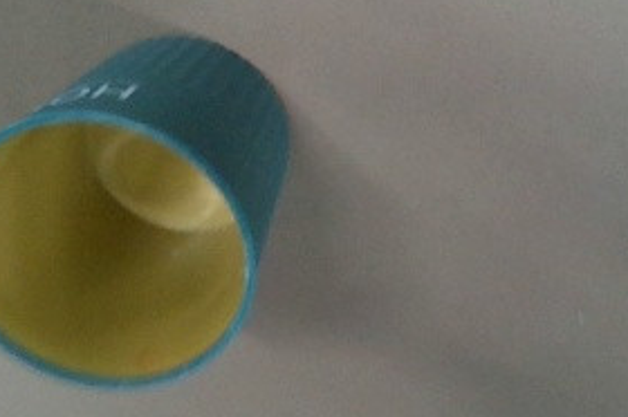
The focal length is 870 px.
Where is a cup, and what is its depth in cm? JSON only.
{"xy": [106, 227], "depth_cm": 29.8}
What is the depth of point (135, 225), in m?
0.309
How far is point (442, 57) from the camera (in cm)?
29.4
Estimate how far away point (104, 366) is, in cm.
24.3
